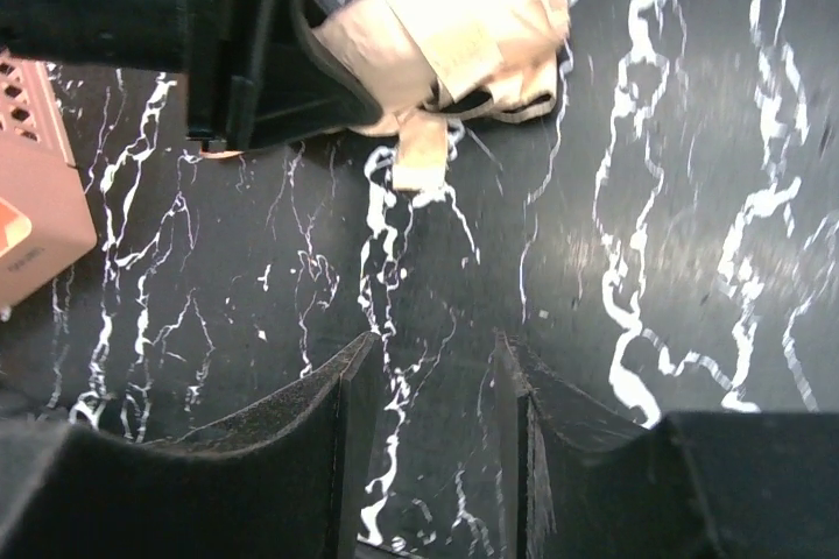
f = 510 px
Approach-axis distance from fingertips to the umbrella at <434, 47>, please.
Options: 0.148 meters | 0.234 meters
0.148 meters
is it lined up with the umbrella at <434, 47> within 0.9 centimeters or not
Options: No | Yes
No
